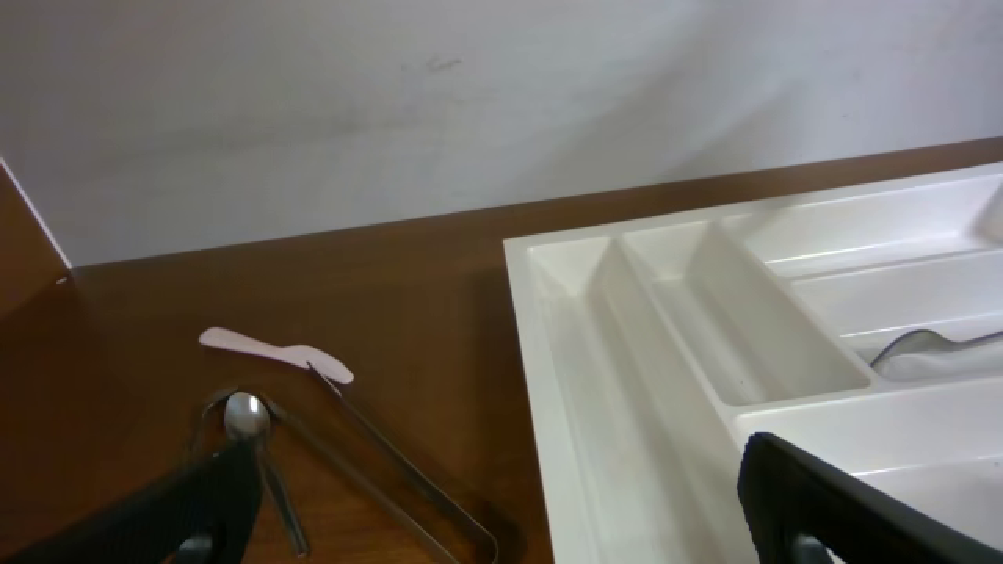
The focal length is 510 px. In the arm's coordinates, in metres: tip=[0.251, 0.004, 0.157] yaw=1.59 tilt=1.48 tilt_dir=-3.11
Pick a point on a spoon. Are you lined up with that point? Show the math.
Spoon: at (245, 414)
Where the gripper would land if it went straight down: below the image
Offset right in the image ≈ -0.195 m
Offset up in the image ≈ 0.183 m
Image right, in the arm's axes = (cos(yaw), sin(yaw)) = (cos(1.59), sin(1.59)) = (-0.019, 1.000)
Image up, in the arm's axes = (-sin(yaw), cos(yaw)) = (-1.000, -0.019)
Move = offset right × image right + offset up × image up = -0.195 × (-0.019, 1.000) + 0.183 × (-1.000, -0.019) = (-0.179, -0.198) m
Goal = tip + move = (0.251, 0.004) + (-0.179, -0.198) = (0.072, -0.194) m
Length of the move = √((-0.179)² + (-0.198)²) = 0.267 m
Lined up (within 0.02 m)? 0.267 ≥ 0.02, so no
